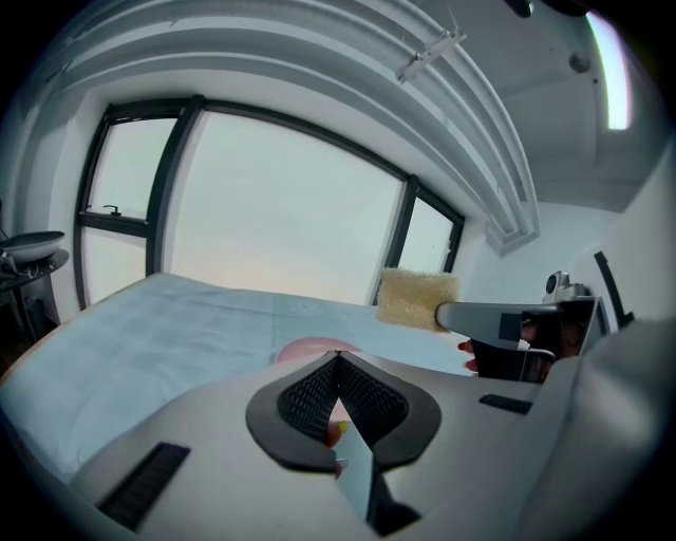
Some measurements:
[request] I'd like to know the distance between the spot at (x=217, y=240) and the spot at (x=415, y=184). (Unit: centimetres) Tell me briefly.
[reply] They're about 154.5 centimetres apart.
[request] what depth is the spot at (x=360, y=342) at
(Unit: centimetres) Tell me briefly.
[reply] Estimated at 51.7 centimetres.
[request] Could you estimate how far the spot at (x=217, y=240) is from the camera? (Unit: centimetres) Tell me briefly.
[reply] Roughly 86.5 centimetres.
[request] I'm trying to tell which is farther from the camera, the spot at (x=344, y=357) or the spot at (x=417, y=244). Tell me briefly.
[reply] The more distant is the spot at (x=417, y=244).
